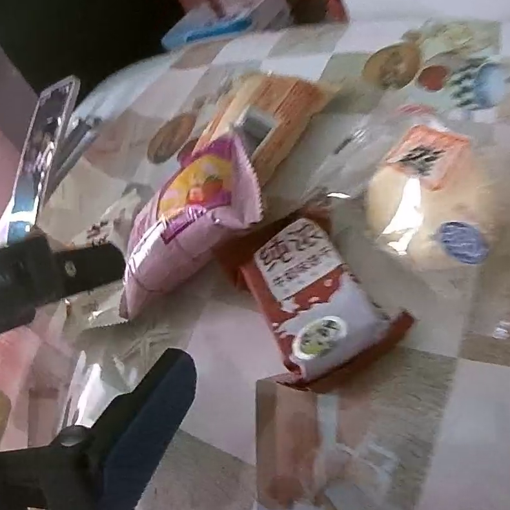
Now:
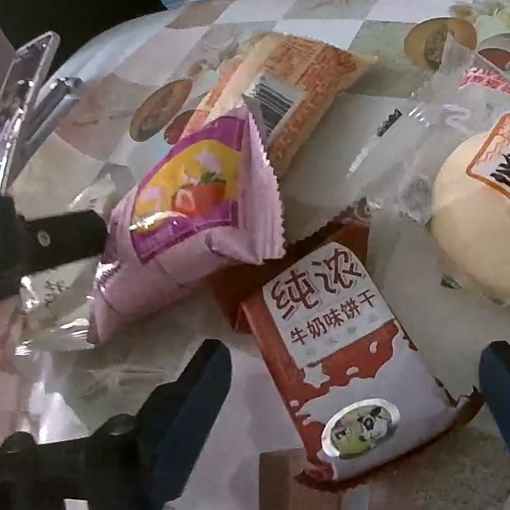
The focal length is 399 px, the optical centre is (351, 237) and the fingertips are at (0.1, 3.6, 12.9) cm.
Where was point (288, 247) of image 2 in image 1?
[270, 222]
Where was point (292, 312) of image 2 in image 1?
[274, 266]
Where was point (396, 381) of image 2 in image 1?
[344, 304]
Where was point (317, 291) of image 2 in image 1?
[291, 251]
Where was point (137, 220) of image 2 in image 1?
[162, 214]
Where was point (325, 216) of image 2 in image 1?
[298, 204]
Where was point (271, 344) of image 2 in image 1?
[260, 289]
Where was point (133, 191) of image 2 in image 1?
[155, 197]
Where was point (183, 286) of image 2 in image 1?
[196, 259]
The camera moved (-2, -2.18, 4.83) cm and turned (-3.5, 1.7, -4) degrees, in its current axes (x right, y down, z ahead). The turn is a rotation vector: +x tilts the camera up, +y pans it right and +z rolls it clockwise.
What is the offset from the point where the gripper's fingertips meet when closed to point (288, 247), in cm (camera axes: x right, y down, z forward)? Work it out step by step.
Same point in image 1: (270, 222)
Lens distortion: small
With the camera's turn undone = (270, 222) rotated by (3.5, -1.7, 4) degrees = (259, 191)
Disparity in y = 191 - 247 = -56 px
Pixels from centre = 191 - 237 = -46 px
Depth = (focal length · move down - pixels from centre · move ahead) / disparity = (399 · (-2.18) - (-46) · 4.83) / (-56) = (-869.82 - (-222.18)) / (-56) = -647.64 / (-56) = 11.6 cm
Right of the camera = (x - centre x) · depth / focal length = (288 - 351) · 11.6 / 399 = -1.8 cm
Down from the camera = (y - centre y) · depth / focal length = (247 - 237) · 11.6 / 399 = 0.3 cm
From the fingertips = (right, down, depth) - fingertips = (-1.8, 0.3, 11.6) - (0.1, 3.6, 12.9) = (-1.9, -3.3, -1.3) cm
Between the fingers? no
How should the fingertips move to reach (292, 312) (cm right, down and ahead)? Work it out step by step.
Same point in image 1: (274, 266)
Lens distortion: small
With the camera's turn undone = (274, 266) rotated by (3.5, -1.7, 4) degrees = (261, 236)
Disparity in y = 236 - 312 = -76 px
Pixels from centre = 236 - 237 = -1 px
Depth = (focal length · move down - pixels from centre · move ahead) / disparity = (399 · (-2.18) - (-1) · 4.83) / (-76) = (-869.82 - (-4.83)) / (-76) = -864.99 / (-76) = 11.4 cm
Right of the camera = (x - centre x) · depth / focal length = (292 - 351) · 11.4 / 399 = -1.7 cm
Down from the camera = (y - centre y) · depth / focal length = (312 - 237) · 11.4 / 399 = 2.1 cm
From the fingertips = (right, down, depth) - fingertips = (-1.7, 2.1, 11.4) - (0.1, 3.6, 12.9) = (-1.8, -1.5, -1.5) cm
Between the fingers? no
